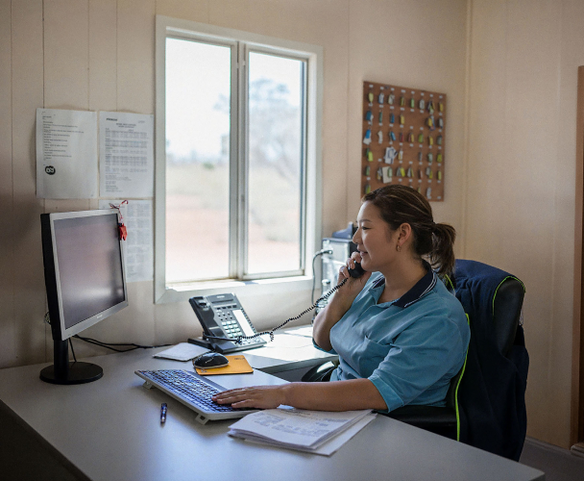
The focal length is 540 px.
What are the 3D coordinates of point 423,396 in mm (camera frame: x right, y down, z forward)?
(399, 476, 1652)

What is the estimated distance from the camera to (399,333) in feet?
5.35

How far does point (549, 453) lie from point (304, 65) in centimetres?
241

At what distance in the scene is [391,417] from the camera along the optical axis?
157 cm

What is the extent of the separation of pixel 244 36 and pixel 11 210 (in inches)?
50.7

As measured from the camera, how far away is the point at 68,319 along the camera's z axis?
5.51 ft

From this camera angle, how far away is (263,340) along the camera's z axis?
93.4 inches

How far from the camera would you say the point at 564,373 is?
9.40ft

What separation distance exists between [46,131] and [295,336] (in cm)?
137

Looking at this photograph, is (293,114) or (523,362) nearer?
(523,362)

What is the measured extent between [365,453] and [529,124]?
94.6 inches

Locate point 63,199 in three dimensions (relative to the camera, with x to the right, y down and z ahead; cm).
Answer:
(-88, -16, 210)

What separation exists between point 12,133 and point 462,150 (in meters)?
2.54

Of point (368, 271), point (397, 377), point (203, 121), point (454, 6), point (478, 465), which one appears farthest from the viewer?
point (454, 6)

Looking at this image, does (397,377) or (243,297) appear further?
(243,297)

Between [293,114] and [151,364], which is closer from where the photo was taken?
[151,364]

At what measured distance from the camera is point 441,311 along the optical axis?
5.31 feet

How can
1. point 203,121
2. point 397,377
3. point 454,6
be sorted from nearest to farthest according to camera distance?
point 397,377 < point 203,121 < point 454,6

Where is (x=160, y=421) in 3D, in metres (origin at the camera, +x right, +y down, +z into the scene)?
(-0.35, 0.49, 1.46)

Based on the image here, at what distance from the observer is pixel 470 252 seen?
338 centimetres

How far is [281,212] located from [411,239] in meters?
1.14

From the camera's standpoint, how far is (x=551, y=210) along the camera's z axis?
115 inches

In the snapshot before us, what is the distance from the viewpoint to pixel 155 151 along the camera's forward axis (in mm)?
2316
